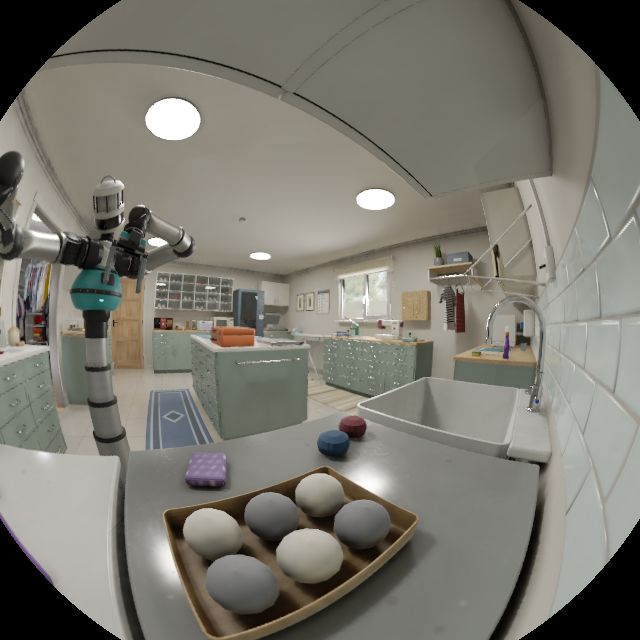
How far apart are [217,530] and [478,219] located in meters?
3.225

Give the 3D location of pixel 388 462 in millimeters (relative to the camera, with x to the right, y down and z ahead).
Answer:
(134, 279, 370)

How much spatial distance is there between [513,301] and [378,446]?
58.8 cm

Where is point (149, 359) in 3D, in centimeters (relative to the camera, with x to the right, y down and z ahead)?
(-377.3, 87.4, 398.6)

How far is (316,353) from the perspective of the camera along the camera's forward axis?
4899mm

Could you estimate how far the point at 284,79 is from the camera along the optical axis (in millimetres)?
165

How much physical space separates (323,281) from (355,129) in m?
4.700

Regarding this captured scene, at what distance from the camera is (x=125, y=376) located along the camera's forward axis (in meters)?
3.134

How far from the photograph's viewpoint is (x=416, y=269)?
3.205m

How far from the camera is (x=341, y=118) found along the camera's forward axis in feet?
0.785

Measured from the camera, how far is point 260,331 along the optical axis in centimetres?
515.0

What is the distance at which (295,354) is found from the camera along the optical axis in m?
2.155

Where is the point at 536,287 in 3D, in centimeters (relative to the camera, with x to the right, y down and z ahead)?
(152.8, -22.9, 107.1)

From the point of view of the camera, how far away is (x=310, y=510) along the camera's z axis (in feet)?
0.701

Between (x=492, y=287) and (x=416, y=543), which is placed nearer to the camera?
(x=416, y=543)

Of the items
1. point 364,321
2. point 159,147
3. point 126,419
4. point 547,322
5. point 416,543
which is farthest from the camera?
point 364,321

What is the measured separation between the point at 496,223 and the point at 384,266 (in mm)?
2499

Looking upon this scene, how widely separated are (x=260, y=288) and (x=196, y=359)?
10.621 feet

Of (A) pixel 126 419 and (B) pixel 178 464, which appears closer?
(B) pixel 178 464

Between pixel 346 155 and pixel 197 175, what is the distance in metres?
1.335

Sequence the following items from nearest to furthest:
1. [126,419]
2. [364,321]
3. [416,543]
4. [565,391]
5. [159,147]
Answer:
[416,543]
[565,391]
[159,147]
[126,419]
[364,321]

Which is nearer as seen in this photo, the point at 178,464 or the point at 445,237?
the point at 178,464

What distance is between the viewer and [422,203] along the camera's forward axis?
2070 millimetres
